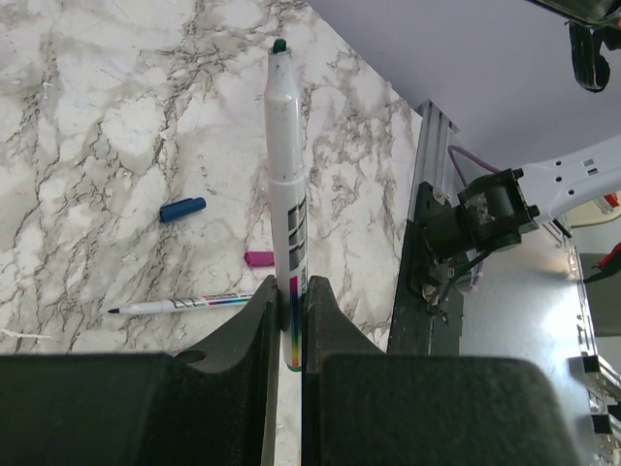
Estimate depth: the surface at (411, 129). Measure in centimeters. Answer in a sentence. The camera sees the surface at (411, 129) at a depth of 63.8 centimeters.
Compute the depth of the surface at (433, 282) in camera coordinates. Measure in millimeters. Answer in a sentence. The estimated depth of the surface at (433, 282) from the camera is 499 millimeters.
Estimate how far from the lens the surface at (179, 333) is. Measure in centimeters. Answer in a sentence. The surface at (179, 333) has a depth from the camera of 28.9 centimeters.
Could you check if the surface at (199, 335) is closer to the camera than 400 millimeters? yes
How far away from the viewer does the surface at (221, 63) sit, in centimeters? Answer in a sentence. The estimated depth of the surface at (221, 63) from the camera is 41.8 centimeters.
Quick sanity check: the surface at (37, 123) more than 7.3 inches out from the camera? yes
